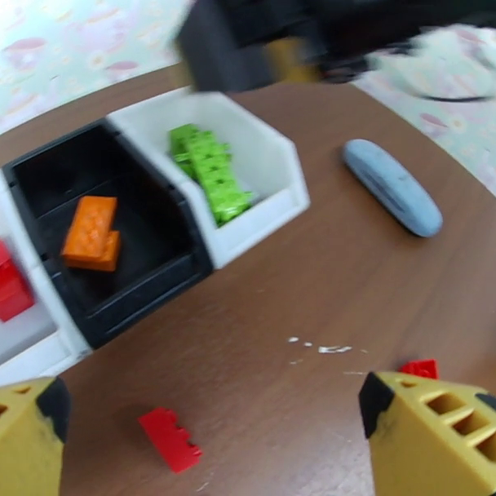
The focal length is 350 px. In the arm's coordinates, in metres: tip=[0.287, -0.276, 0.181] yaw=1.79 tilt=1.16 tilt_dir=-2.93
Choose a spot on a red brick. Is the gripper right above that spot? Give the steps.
Red brick: at (171, 440)
Going straight down, the gripper lands at: (204, 444)
Offset right in the picture ~ -0.023 m
Offset up in the picture ~ 0.000 m
Picture right, in the arm's axes = (cos(yaw), sin(yaw)) = (cos(1.79), sin(1.79)) = (-0.217, 0.976)
Picture up, in the arm's axes = (-sin(yaw), cos(yaw)) = (-0.976, -0.217)
Move = offset right * picture right + offset up * picture up = -0.023 * (-0.217, 0.976) + 0.000 * (-0.976, -0.217) = (0.005, -0.022) m
New position = tip + move = (0.287, -0.276) + (0.005, -0.022) = (0.292, -0.298) m
Distance to move = sqrt(0.005**2 + (-0.022)**2) = 0.023 m
Lined up (within 0.02 m)? 0.023 >= 0.02, so no
